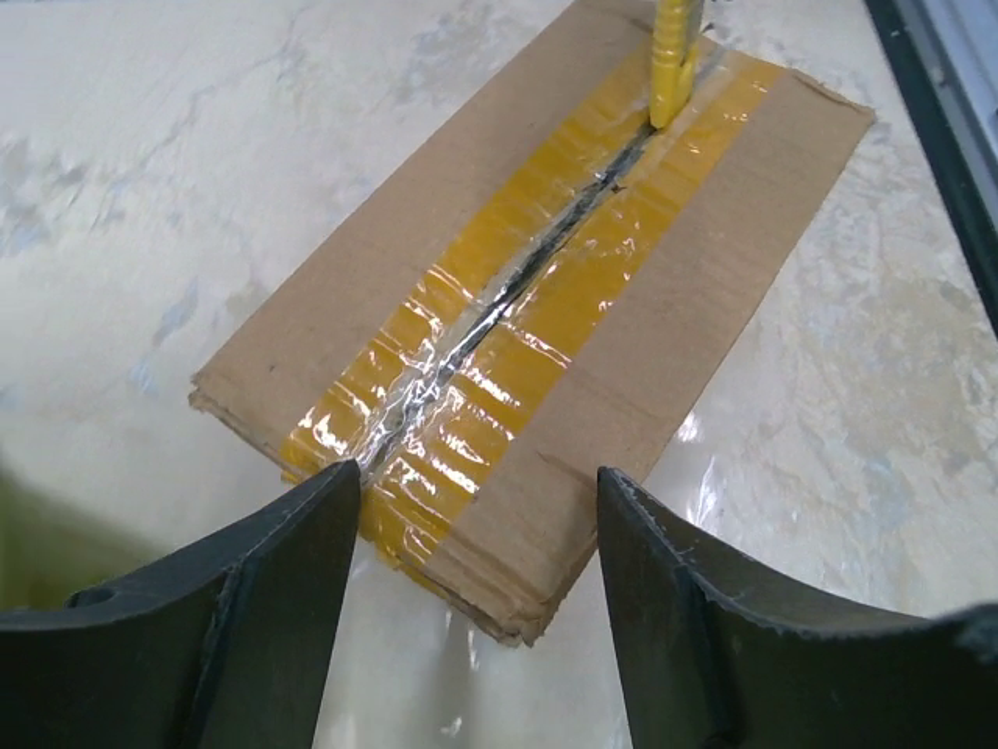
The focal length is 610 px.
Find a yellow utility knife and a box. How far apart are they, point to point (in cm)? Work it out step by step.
Yellow utility knife: at (666, 77), depth ≈ 17.9 cm
Box: at (666, 230), depth ≈ 18.1 cm
Offset across the image ≈ 4.5 cm
Depth offset = 18.1 - 17.9 = 0.2 cm
Straight-line distance = sqrt(offset across the image^2 + depth offset^2) = sqrt(4.5^2 + 0.2^2) = 4.5 cm
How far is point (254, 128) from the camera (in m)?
0.40
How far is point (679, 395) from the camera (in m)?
0.16
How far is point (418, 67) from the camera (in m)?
0.42
